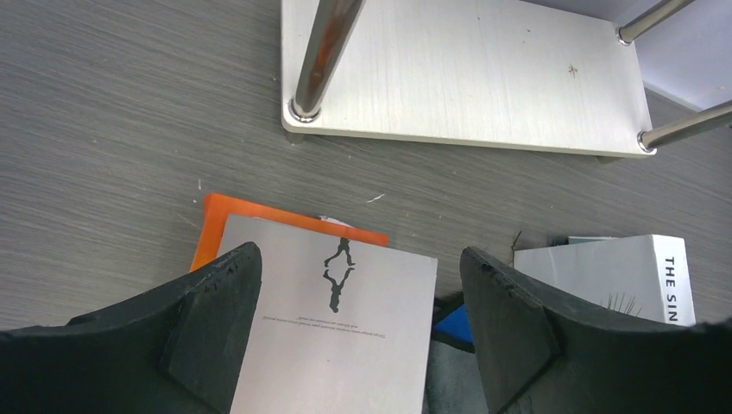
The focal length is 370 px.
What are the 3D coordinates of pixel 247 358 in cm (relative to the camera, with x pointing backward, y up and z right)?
(-25.7, -10.3, -8.2)

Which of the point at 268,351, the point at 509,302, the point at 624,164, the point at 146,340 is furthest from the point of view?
the point at 624,164

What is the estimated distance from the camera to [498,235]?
1.547ft

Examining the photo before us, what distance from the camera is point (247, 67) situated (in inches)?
16.14

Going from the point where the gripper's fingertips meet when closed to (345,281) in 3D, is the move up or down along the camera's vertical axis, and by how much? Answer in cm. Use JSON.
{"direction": "down", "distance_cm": 3.8}

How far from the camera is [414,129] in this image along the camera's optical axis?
38.7 centimetres

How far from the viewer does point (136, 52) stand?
1.235 feet

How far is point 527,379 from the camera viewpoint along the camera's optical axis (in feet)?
0.29

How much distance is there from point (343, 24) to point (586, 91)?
0.40m

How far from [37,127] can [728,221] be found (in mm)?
960

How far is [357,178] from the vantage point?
0.43 meters

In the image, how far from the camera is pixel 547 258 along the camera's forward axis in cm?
42.2

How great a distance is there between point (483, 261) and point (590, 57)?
508 mm

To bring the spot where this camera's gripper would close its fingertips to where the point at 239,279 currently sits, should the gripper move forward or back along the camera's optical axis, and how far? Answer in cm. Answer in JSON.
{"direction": "back", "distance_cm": 2.5}

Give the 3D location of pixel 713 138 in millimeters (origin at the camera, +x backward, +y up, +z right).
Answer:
(-658, 126, 619)

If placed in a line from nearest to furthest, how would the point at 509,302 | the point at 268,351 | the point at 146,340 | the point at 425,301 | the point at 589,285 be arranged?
the point at 146,340 < the point at 509,302 < the point at 268,351 < the point at 425,301 < the point at 589,285

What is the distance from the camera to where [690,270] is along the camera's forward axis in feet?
1.88

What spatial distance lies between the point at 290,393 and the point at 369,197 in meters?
0.23

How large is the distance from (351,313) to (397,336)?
0.04 m

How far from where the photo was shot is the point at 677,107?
2.108 feet

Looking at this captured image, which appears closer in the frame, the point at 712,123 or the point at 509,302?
the point at 509,302

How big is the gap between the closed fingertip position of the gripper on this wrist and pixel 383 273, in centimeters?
15.5

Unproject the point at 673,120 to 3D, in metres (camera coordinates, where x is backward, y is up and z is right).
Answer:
(-0.630, 0.152, 0.526)

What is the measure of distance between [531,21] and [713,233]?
0.47 m

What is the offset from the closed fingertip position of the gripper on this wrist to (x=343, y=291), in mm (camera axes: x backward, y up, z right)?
(-137, -46, -15)

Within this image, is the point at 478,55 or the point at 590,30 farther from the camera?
the point at 590,30

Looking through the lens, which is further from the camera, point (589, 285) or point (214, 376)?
point (589, 285)
